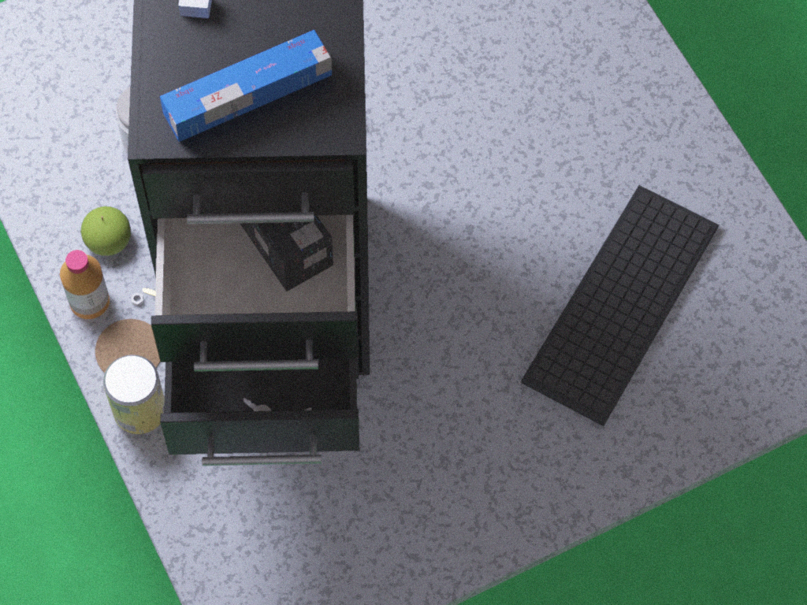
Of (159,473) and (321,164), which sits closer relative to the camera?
(321,164)

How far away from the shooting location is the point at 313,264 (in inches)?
92.18

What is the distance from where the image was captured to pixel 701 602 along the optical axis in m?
3.225

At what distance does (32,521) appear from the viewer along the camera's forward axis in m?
3.274

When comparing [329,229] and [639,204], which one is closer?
[329,229]

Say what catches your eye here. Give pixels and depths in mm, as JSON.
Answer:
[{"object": "keyboard", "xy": [619, 305], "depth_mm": 2761}, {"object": "coaster", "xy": [126, 343], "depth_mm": 2740}]

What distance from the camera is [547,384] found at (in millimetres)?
2705

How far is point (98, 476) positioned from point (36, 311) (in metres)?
0.334

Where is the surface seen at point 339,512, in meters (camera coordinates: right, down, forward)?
(-0.087, 0.283, 2.640)

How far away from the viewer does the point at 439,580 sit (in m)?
2.600

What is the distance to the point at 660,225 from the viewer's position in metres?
2.817

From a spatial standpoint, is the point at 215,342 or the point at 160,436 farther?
the point at 160,436

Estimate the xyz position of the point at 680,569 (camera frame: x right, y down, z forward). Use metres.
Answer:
(0.460, 0.444, 3.249)

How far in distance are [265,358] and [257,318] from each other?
101mm

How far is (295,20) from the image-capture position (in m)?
2.246

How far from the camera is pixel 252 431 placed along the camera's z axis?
7.672ft

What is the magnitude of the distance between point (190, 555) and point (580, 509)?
52.8cm

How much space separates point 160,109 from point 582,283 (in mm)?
807
